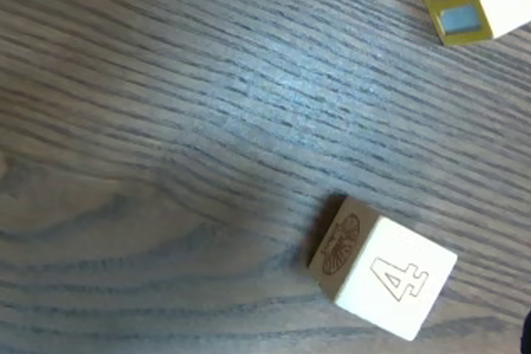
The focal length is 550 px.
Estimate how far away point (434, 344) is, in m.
0.199
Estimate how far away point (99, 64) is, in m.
0.176
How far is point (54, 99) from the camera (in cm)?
17.5
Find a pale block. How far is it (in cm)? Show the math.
Pixel: (382, 267)
Edges: (324, 240), (435, 300)
Size in the image = sqrt((435 - 324)^2 + (300 - 240)^2) = 126 px
Real size: about 3.8 cm
Distance = focal length * real size / size in the image = 550 * 3.8 / 126 = 16.6 cm
